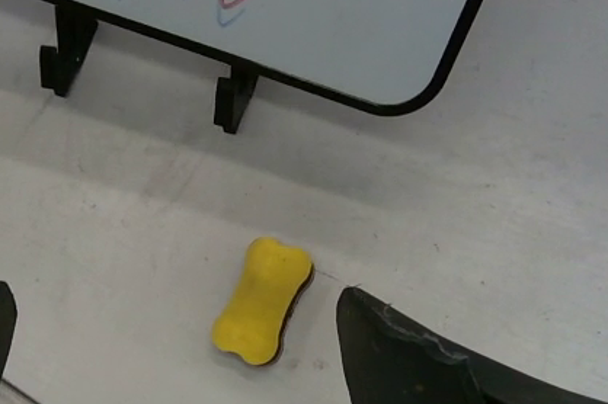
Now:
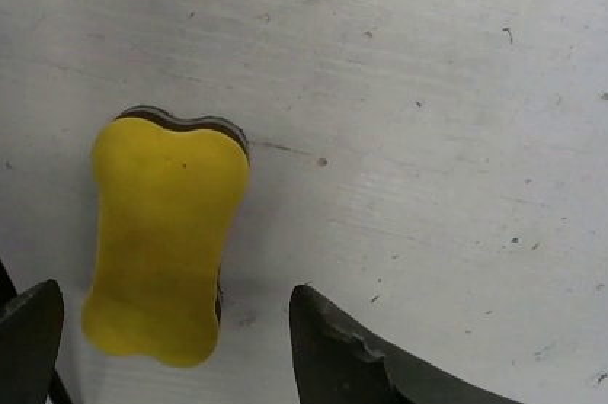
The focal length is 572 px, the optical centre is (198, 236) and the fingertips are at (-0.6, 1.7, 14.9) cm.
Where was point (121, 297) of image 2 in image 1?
[235, 316]
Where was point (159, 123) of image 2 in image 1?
[278, 242]
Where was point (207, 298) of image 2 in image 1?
[277, 327]
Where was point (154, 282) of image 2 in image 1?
[254, 311]
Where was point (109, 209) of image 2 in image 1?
[245, 273]
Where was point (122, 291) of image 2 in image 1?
[237, 313]
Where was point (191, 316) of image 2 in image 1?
[267, 334]
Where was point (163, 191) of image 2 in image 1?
[272, 269]
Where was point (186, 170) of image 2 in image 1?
[284, 262]
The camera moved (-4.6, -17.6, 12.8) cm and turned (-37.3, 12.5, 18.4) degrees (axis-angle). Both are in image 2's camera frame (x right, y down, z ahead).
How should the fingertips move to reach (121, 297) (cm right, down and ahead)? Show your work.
Same point in image 1: (235, 316)
Lens distortion: small
Corrected for the turn = (235, 316) rotated by (37.3, -12.5, -18.4) degrees = (62, -77)
Shift in y = -77 - 297 = -374 px
Pixels from centre = -77 - 236 = -313 px
Depth = (focal length * move down - pixels from centre * move ahead) / shift = (572 * (-17.6) - (-313) * 12.8) / (-374) = (-10067.2 - (-4006.4)) / (-374) = -6060.8 / (-374) = 16.2 cm
Right of the camera = (x - centre x) * depth / focal length = (121 - 198) * 16.2 / 572 = -2.2 cm
Down from the camera = (y - centre y) * depth / focal length = (297 - 236) * 16.2 / 572 = 1.7 cm
Offset = (right, down, depth) - fingertips = (-2.2, 1.7, 16.2) - (-0.6, 1.7, 14.9) = (-1.6, 0.0, 1.3) cm
Between the fingers? maybe
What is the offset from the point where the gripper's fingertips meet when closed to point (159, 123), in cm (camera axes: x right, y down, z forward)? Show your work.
Same point in image 1: (278, 242)
Lens distortion: small
Corrected for the turn = (278, 242) rotated by (37.3, -12.5, -18.4) degrees = (79, -195)
Shift in y = -195 - 123 = -318 px
Pixels from centre = -195 - 236 = -431 px
Depth = (focal length * move down - pixels from centre * move ahead) / shift = (572 * (-17.6) - (-431) * 12.8) / (-318) = (-10067.2 - (-5516.8)) / (-318) = -4550.4 / (-318) = 14.3 cm
Right of the camera = (x - centre x) * depth / focal length = (159 - 198) * 14.3 / 572 = -1.0 cm
Down from the camera = (y - centre y) * depth / focal length = (123 - 236) * 14.3 / 572 = -2.8 cm
Offset = (right, down, depth) - fingertips = (-1.0, -2.8, 14.3) - (-0.6, 1.7, 14.9) = (-0.4, -4.5, -0.6) cm
Between the fingers? no
